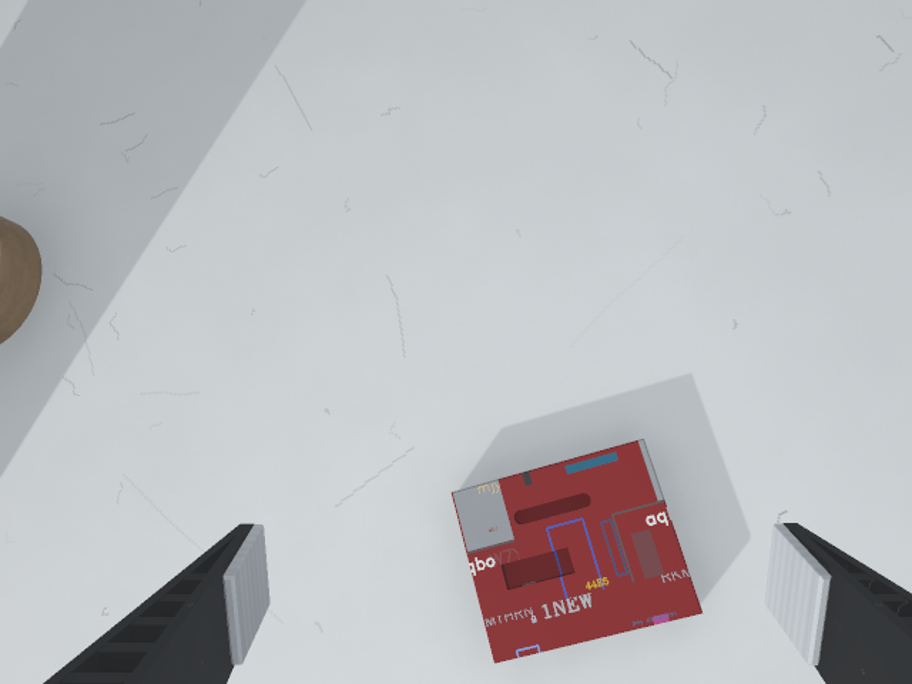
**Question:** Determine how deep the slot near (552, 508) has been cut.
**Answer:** 0.5 cm

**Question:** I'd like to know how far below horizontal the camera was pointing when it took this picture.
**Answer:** 73°

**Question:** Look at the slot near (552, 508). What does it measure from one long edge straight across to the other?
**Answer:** 0.4 cm

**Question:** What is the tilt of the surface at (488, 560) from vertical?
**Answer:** 90°

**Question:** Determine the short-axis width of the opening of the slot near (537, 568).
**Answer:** 0.8 cm

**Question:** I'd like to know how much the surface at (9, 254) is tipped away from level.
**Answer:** 90°

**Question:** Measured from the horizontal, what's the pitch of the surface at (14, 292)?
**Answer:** 90°

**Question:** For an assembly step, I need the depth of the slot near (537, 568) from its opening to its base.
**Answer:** 0.5 cm

